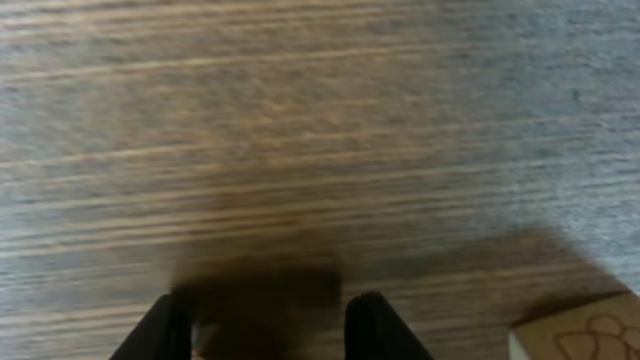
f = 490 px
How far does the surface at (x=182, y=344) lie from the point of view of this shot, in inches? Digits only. 3.4
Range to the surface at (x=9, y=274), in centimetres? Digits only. 8.8
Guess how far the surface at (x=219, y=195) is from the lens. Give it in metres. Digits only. 0.088
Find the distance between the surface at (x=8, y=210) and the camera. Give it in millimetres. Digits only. 82
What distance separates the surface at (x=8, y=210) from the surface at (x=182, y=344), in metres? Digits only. 0.039
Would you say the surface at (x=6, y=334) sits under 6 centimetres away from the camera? No.
